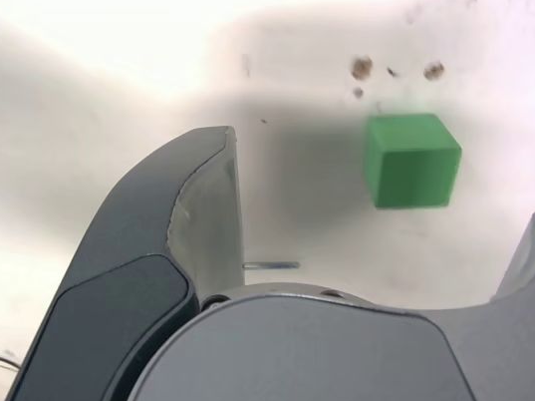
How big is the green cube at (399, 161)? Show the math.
Real size ≈ 5.0 cm
Endpoints: (365, 161), (459, 161)
Size in the image = 459 - 365 = 94 px
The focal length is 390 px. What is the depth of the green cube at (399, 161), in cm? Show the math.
Depth = focal length × real size / size in the image = 390 × 5.0 / 94 = 20.7 cm
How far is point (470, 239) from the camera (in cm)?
27.9
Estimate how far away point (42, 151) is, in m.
0.264
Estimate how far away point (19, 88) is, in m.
0.239
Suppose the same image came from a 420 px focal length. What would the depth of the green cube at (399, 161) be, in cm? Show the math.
Depth = focal length × real size / size in the image = 420 × 5.0 / 94 = 22.3 cm
